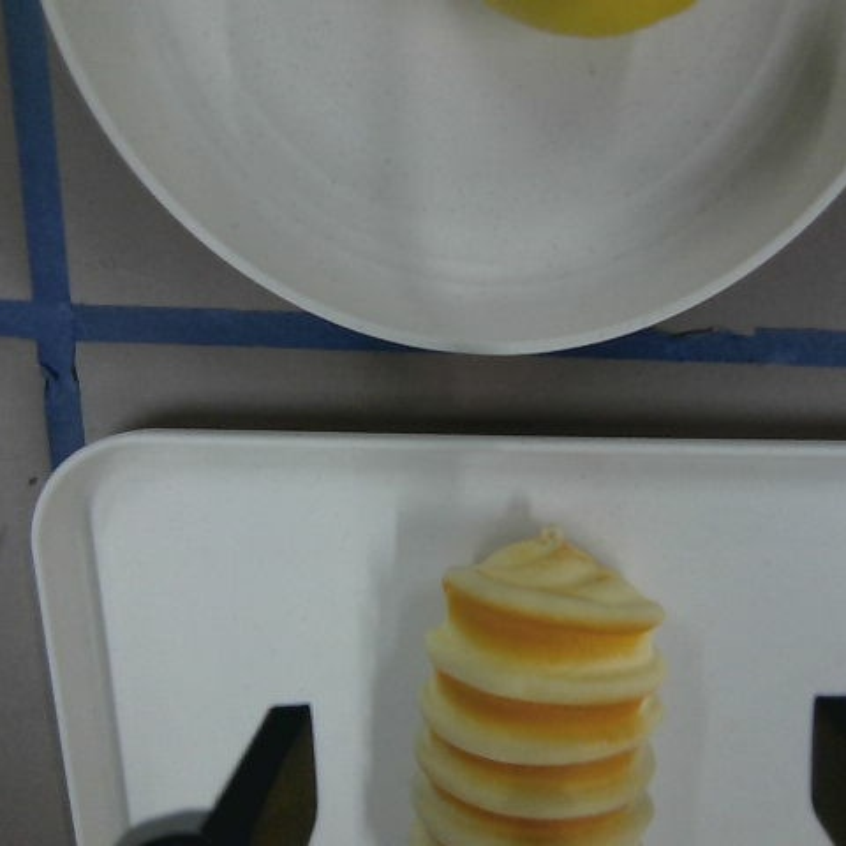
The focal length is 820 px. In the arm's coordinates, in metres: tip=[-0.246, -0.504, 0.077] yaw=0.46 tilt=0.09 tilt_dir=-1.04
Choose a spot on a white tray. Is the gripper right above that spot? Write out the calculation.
White tray: at (230, 577)
Where the gripper would land: (544, 625)
Offset right in the picture: about -0.089 m
Offset up in the picture: about -0.001 m
Picture right, in the arm's axes = (cos(yaw), sin(yaw)) = (cos(0.46), sin(0.46)) = (0.896, 0.444)
Picture up, in the arm's axes = (-sin(yaw), cos(yaw)) = (-0.444, 0.896)
Move = offset right * picture right + offset up * picture up = -0.089 * (0.896, 0.444) + (-0.001) * (-0.444, 0.896) = (-0.079, -0.040) m
New position = tip + move = (-0.246, -0.504) + (-0.079, -0.040) = (-0.325, -0.544) m
Length of the move = sqrt((-0.079)^2 + (-0.040)^2) = 0.089 m
Lined up (within 0.02 m)? 0.089 >= 0.02, so no
